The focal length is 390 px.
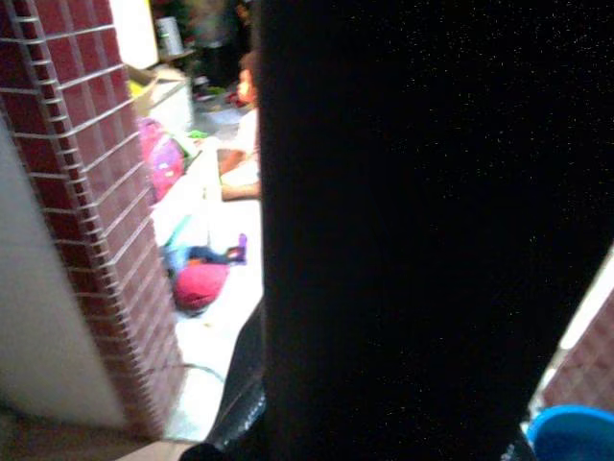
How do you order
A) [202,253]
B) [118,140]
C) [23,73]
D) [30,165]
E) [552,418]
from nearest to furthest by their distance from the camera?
[23,73] < [30,165] < [118,140] < [552,418] < [202,253]

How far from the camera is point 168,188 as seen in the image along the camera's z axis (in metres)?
0.86

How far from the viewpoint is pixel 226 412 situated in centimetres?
6.9

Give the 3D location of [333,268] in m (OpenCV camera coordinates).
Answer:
(0.004, 0.007, 0.059)

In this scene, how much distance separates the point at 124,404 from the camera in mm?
751

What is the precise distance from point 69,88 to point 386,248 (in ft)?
1.66

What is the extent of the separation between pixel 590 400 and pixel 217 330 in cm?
83.9

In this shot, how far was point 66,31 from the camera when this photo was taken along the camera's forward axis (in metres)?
0.43

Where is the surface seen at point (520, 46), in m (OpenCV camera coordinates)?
(0.025, -0.021, 0.045)

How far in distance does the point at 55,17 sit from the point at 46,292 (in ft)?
1.30

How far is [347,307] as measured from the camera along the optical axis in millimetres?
62

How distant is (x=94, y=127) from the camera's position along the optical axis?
1.619 ft

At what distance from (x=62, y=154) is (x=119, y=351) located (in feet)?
1.18

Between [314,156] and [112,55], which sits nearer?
[314,156]

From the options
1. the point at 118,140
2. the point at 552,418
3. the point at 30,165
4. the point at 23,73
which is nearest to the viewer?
the point at 23,73

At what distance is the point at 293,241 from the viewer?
58 mm

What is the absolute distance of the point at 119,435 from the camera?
2.671 ft

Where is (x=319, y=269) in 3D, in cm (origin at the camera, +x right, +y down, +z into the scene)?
(0.2, 0.7, 6.0)

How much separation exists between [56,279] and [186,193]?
40.1 cm

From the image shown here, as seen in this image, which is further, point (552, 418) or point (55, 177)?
point (552, 418)

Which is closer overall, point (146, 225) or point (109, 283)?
point (109, 283)

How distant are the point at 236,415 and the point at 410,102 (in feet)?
0.19

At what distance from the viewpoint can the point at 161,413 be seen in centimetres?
80.0
